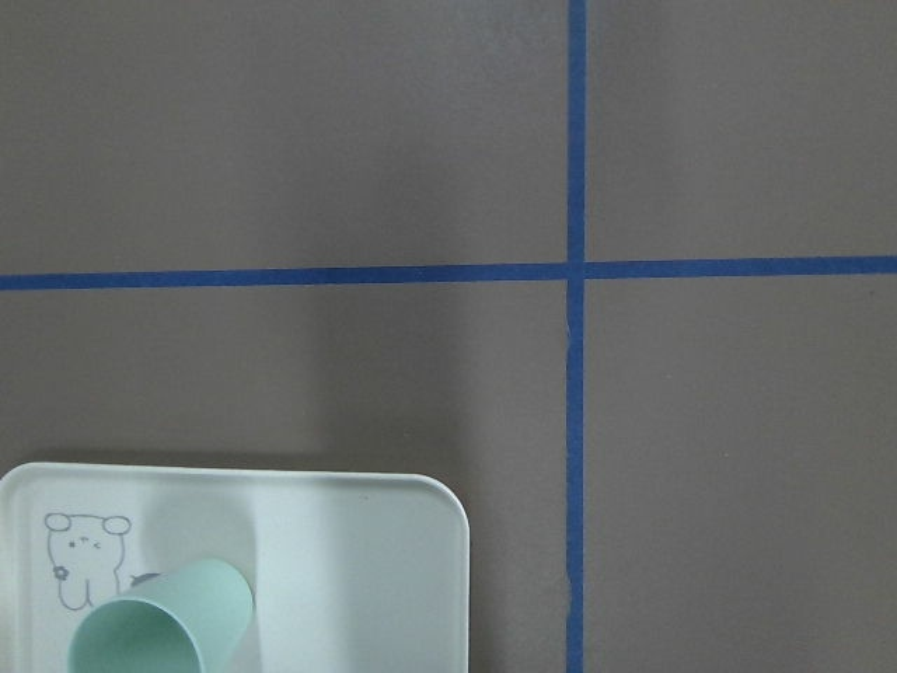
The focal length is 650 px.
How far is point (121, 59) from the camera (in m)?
0.41
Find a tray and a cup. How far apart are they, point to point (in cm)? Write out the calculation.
Tray: pixel (353, 561), depth: about 39.7 cm
Cup: pixel (182, 623), depth: about 32.8 cm
Offset across the image: about 7.7 cm
Depth offset = 39.7 - 32.8 = 6.9 cm
Straight-line distance = sqrt(offset across the image^2 + depth offset^2) = sqrt(7.7^2 + 6.9^2) = 10.3 cm
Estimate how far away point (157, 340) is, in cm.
41.0
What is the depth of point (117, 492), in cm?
41.3
